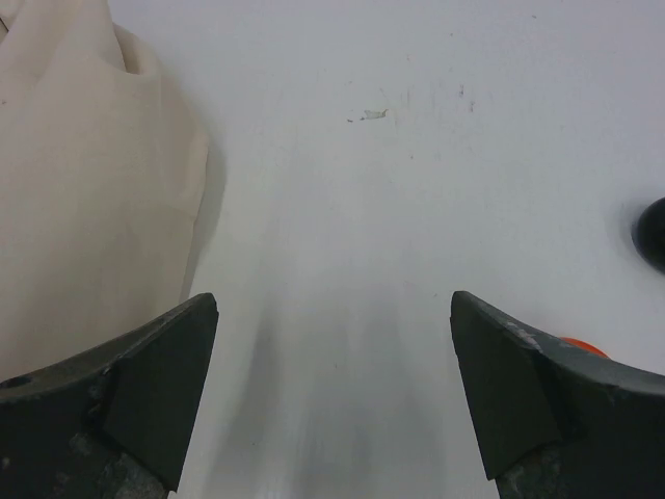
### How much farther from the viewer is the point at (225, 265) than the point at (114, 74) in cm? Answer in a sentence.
From the camera, the point at (225, 265) is more distant than the point at (114, 74) by 4.4 centimeters.

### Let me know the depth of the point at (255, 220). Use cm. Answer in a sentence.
Seen from the camera, the point at (255, 220) lies at a depth of 23.5 centimeters.

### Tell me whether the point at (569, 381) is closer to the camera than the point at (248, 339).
yes

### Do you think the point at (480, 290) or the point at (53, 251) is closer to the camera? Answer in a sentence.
Of the point at (480, 290) and the point at (53, 251), the shallower in depth is the point at (53, 251).

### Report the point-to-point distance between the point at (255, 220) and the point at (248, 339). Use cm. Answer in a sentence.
The point at (255, 220) and the point at (248, 339) sit about 7.0 centimeters from each other.

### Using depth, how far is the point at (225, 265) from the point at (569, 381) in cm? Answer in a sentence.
A string stretched from the point at (225, 265) to the point at (569, 381) would measure 18.0 centimeters.

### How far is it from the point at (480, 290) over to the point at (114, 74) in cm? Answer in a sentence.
Taking depth into account, the point at (480, 290) and the point at (114, 74) are 20.1 centimeters apart.

